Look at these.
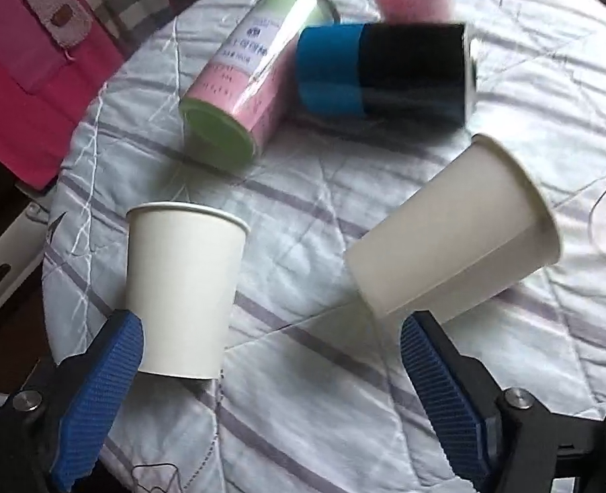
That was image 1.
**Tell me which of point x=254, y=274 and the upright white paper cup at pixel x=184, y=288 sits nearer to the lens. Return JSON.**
{"estimate": "upright white paper cup at pixel x=184, y=288"}

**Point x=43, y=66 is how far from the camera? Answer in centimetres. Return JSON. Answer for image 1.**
{"estimate_cm": 83.6}

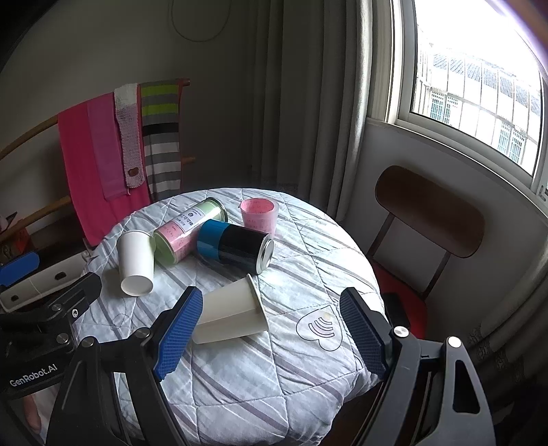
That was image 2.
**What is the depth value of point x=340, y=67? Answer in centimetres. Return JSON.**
{"estimate_cm": 60.7}

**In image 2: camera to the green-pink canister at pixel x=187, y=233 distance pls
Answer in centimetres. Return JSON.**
{"estimate_cm": 33.0}

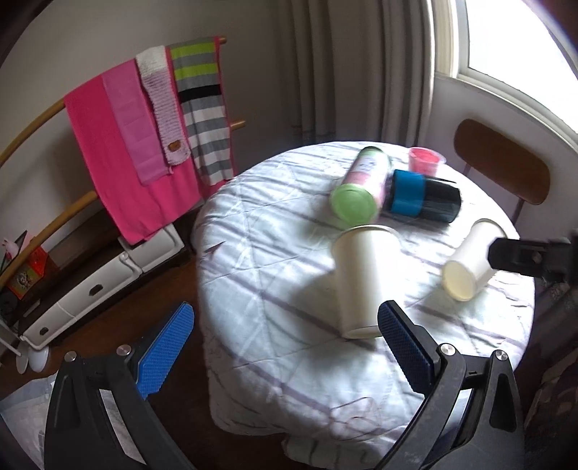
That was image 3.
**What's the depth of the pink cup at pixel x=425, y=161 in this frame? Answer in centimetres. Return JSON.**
{"estimate_cm": 28.9}

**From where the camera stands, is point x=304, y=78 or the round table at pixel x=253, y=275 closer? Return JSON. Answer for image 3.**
{"estimate": "round table at pixel x=253, y=275"}

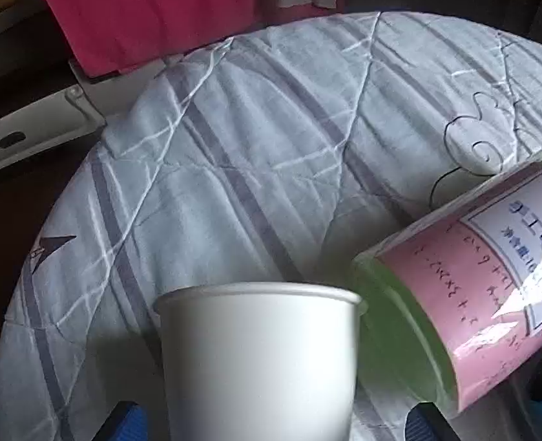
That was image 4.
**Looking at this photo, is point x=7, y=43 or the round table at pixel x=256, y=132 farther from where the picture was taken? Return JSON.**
{"estimate": "point x=7, y=43"}

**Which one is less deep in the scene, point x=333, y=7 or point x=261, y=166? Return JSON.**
{"estimate": "point x=261, y=166"}

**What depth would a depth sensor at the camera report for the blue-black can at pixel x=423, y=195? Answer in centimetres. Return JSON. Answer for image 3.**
{"estimate_cm": 26.0}

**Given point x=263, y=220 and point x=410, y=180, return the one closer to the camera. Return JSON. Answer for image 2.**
{"estimate": "point x=263, y=220"}

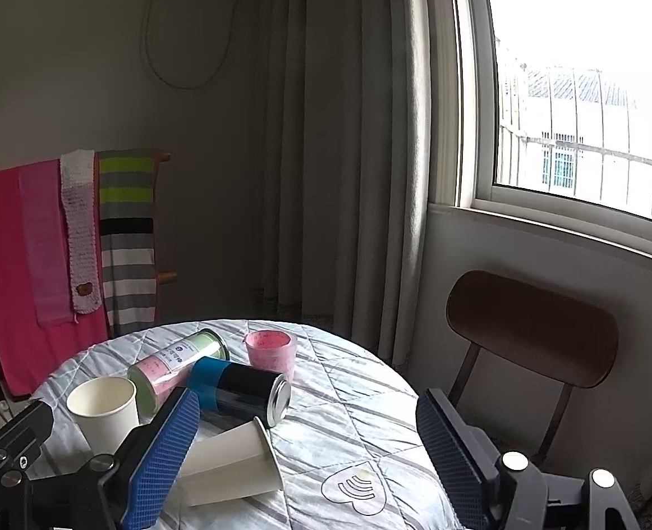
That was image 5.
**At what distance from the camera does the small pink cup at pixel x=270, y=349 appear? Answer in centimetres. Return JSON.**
{"estimate_cm": 42.5}

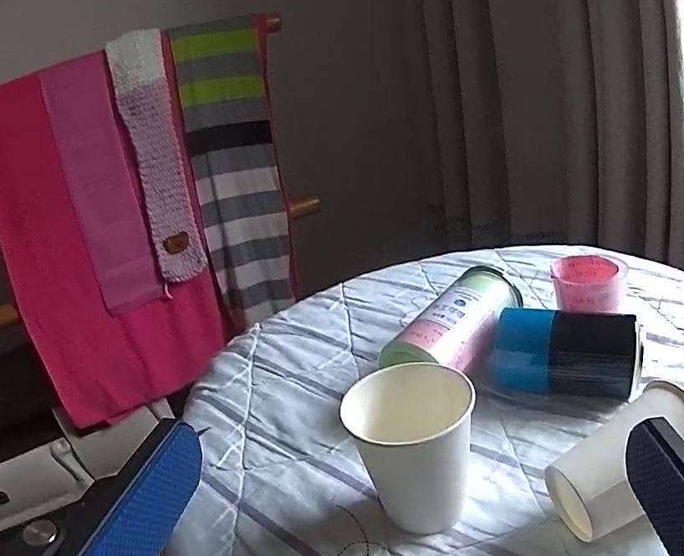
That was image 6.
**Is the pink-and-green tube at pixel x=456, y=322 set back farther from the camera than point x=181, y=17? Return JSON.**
{"estimate": false}

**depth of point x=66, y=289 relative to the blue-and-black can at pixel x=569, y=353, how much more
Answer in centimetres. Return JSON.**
{"estimate_cm": 69.9}

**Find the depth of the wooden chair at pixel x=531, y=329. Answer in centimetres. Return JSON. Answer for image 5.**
{"estimate_cm": 67.5}

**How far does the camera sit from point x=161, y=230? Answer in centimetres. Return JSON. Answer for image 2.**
{"estimate_cm": 31.3}

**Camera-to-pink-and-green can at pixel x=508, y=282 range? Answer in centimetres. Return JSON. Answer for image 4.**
{"estimate_cm": 10.5}

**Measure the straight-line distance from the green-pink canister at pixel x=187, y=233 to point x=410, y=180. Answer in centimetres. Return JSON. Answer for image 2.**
{"estimate_cm": 70.6}

